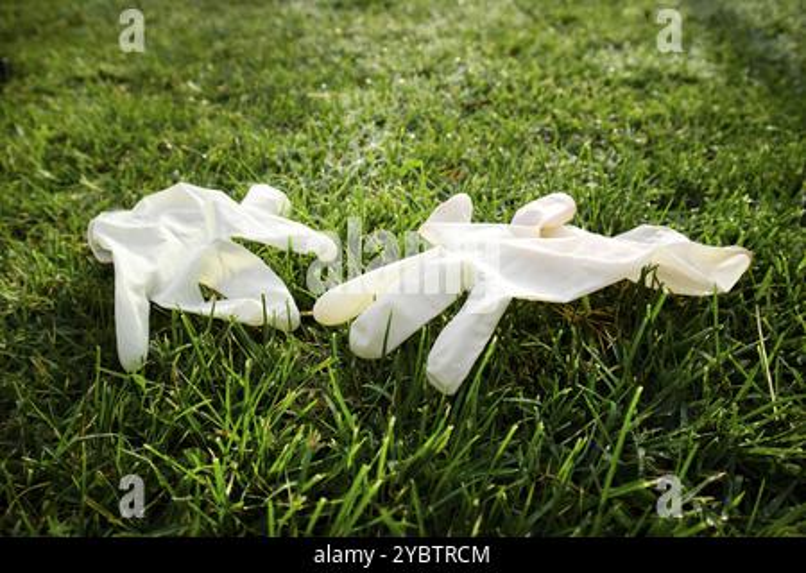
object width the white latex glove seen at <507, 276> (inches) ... 3.6
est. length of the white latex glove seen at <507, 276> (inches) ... 8.9
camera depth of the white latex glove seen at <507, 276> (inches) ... 19.5
